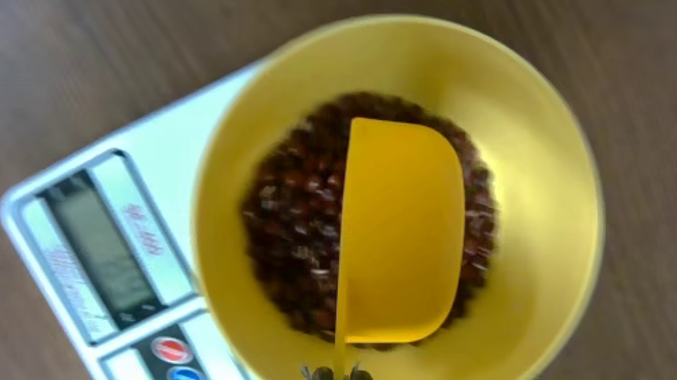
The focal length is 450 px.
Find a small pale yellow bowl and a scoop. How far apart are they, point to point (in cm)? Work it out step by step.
Small pale yellow bowl: pixel (413, 58), depth ≈ 14.0 cm
Scoop: pixel (401, 242), depth ≈ 10.2 cm
Offset across the image ≈ 5.8 cm
Depth offset = 14.0 - 10.2 = 3.8 cm
Straight-line distance = sqrt(offset across the image^2 + depth offset^2) = sqrt(5.8^2 + 3.8^2) = 6.9 cm
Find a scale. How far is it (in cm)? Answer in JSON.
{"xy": [95, 216], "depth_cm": 18.3}
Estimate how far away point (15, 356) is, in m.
0.202
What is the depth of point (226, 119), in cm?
12.3
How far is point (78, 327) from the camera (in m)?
0.189
